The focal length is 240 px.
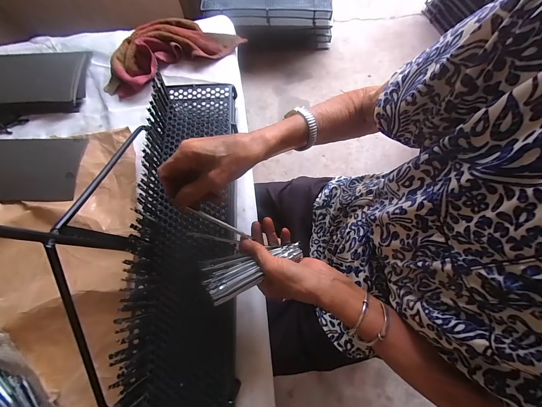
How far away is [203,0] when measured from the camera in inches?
48.84

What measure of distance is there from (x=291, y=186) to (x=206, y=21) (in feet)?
1.72

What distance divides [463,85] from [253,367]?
473 millimetres

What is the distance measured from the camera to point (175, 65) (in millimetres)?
594

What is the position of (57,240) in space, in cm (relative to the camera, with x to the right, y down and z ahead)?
(-21.3, 3.7, 24.1)

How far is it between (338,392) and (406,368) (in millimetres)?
842

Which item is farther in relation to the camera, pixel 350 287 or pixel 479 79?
pixel 350 287

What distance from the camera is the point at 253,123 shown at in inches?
49.73

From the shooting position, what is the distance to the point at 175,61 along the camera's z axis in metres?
0.59

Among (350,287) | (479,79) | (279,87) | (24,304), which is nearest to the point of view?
(479,79)

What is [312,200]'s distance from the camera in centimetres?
56.1

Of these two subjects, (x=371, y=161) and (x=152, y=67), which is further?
(x=371, y=161)

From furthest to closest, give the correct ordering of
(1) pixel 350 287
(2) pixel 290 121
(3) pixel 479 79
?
(2) pixel 290 121 > (1) pixel 350 287 > (3) pixel 479 79

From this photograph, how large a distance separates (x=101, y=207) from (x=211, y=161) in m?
0.34

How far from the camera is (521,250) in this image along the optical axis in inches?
6.58

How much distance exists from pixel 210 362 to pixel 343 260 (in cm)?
29.3

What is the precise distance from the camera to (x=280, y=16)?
1213mm

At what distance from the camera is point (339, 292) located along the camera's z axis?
0.942 ft

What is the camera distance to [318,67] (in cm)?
141.5

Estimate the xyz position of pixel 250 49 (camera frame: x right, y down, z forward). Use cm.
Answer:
(-11.7, -87.8, 137.9)

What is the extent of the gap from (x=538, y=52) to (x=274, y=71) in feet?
4.61

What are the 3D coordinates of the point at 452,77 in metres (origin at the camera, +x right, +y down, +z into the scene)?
(0.170, -0.118, 0.227)

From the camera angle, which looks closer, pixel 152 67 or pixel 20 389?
pixel 20 389
